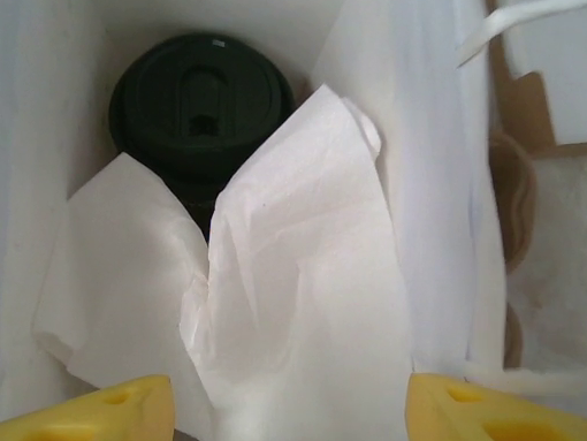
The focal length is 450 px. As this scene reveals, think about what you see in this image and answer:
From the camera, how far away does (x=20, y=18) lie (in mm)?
132

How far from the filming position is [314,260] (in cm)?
14.9

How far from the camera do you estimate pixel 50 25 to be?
0.501 ft

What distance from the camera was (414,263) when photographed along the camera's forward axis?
126 millimetres

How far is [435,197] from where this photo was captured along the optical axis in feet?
0.373

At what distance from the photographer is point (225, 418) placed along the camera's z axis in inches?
5.83

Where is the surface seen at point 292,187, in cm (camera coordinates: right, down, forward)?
(0.0, -1.1, 14.7)

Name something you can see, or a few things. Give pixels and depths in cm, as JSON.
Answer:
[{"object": "takeout coffee", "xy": [201, 93], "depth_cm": 20.4}, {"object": "white napkin", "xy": [288, 312], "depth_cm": 14.8}]

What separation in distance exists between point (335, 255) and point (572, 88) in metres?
0.309

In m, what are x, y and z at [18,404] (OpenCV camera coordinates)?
(-0.083, 0.056, 0.133)

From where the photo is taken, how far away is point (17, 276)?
0.133 meters

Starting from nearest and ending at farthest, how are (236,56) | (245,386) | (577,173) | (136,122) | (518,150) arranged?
1. (245,386)
2. (136,122)
3. (236,56)
4. (518,150)
5. (577,173)

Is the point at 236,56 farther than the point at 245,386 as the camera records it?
Yes

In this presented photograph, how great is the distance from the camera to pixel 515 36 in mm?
365

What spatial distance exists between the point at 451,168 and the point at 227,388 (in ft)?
0.323

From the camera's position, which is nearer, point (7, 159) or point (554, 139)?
point (7, 159)

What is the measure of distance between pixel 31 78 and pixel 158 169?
65 mm

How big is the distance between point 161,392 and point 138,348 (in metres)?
0.073
